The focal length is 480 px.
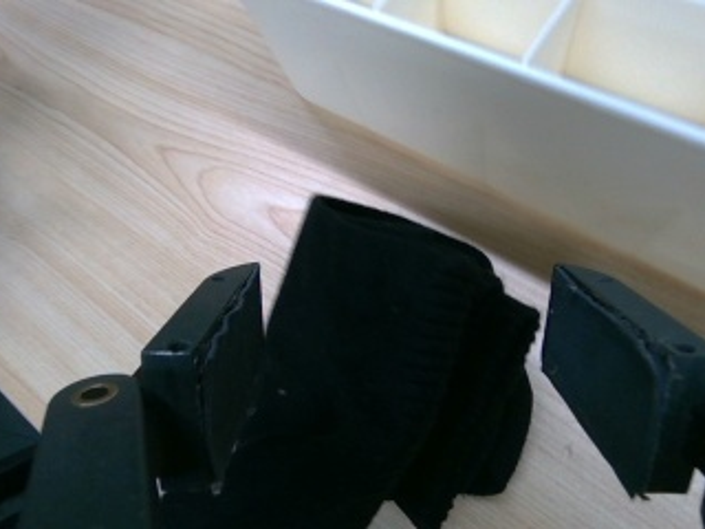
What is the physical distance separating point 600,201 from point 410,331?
2.73 inches

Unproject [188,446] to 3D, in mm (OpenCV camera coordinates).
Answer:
(-24, 26, 69)

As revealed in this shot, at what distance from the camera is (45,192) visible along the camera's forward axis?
0.793 feet

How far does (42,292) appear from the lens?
0.220m

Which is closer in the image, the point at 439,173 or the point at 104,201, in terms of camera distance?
the point at 439,173

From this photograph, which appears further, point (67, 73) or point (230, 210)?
point (67, 73)

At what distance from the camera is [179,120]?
9.35 inches

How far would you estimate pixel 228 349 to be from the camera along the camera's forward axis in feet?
0.252

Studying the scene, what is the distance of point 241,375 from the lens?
0.271 feet

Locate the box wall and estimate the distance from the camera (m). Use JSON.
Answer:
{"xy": [560, 144], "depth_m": 0.129}

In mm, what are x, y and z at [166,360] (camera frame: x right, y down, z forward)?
(-26, 13, 67)

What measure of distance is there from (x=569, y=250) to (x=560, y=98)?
2.92 inches

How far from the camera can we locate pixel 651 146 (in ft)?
0.355

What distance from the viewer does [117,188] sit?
232mm

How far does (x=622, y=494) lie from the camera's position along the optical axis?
0.143 metres

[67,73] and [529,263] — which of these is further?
[67,73]

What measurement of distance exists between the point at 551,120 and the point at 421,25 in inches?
3.99

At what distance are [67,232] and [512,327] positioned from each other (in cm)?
20.7
